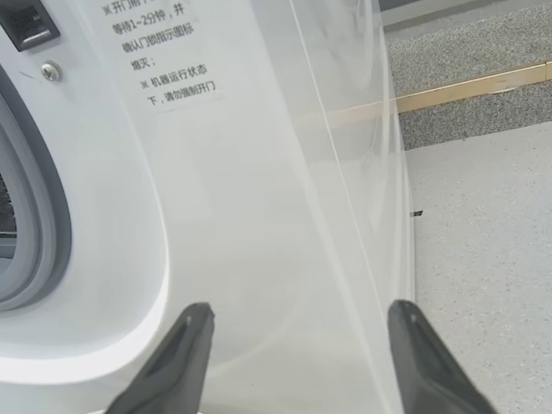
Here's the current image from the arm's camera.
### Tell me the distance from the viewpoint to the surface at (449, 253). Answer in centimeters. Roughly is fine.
65

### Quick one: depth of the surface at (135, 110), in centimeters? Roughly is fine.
19

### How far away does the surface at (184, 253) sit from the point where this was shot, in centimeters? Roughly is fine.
24

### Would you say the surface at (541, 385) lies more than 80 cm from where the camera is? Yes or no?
no

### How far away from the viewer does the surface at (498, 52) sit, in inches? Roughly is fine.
32

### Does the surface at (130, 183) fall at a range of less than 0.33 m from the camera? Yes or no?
yes

